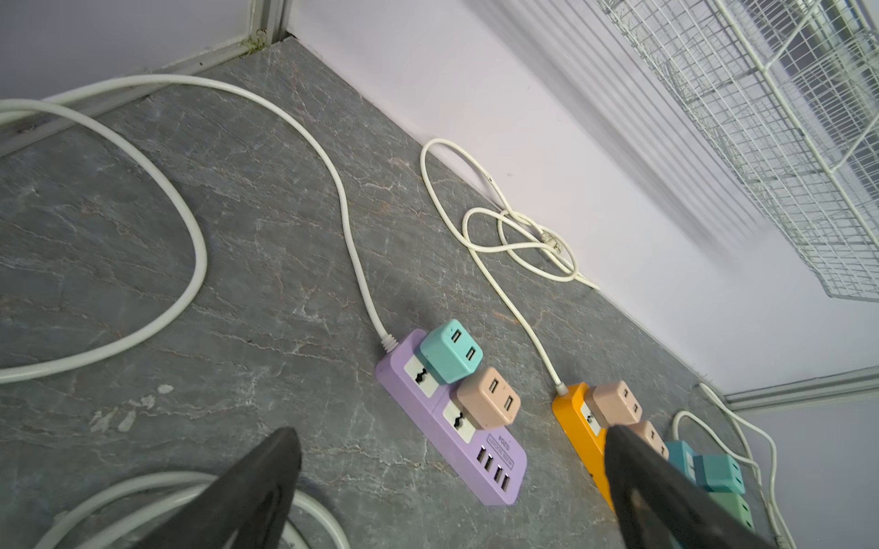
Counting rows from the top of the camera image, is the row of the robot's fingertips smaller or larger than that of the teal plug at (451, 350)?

The row number is larger for the robot's fingertips.

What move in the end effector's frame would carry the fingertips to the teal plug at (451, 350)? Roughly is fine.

The fingertips will meet the teal plug at (451, 350) after a gripper-frame move of 1 centimeter to the right, 8 centimeters down and 13 centimeters forward.

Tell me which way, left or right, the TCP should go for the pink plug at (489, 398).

My answer: right.

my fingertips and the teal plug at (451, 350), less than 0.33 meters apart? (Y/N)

Y.

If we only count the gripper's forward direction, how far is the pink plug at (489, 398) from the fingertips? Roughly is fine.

Something like 11 centimeters.

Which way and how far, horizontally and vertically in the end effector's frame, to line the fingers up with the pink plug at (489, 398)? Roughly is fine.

The gripper should go 4 centimeters to the right and 11 centimeters down.

